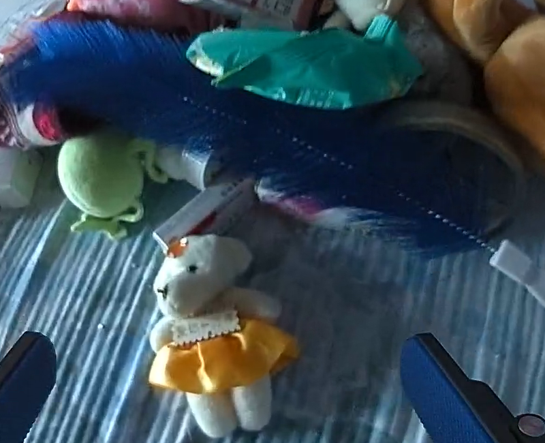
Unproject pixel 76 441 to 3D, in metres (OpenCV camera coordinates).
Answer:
(-0.116, 0.136, 0.211)

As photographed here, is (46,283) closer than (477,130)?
No

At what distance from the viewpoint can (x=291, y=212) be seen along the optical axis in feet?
0.87

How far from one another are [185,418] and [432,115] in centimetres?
21.8

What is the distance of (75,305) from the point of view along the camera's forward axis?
0.853 feet

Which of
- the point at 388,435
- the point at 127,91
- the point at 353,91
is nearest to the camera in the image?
the point at 353,91

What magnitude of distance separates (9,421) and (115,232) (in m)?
0.22

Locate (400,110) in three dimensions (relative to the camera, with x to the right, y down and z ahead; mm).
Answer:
(73, -62, 226)

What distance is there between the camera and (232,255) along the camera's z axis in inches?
8.95

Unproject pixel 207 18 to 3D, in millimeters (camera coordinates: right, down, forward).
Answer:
(-41, -137, 258)

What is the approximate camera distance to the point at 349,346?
22.7 centimetres

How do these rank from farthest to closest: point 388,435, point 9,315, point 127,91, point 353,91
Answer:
point 9,315 > point 127,91 > point 388,435 > point 353,91

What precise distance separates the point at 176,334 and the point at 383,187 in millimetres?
137

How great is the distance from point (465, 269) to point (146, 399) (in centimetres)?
20.7

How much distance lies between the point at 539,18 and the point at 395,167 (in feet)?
0.45

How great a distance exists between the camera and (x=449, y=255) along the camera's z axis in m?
0.25

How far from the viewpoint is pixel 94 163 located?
24.9cm

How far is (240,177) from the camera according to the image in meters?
0.26

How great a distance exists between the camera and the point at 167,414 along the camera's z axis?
21.8 centimetres

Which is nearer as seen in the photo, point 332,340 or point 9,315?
point 332,340

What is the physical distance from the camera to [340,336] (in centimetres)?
23.1

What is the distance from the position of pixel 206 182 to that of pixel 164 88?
6.6 cm

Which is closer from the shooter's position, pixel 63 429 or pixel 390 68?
pixel 390 68
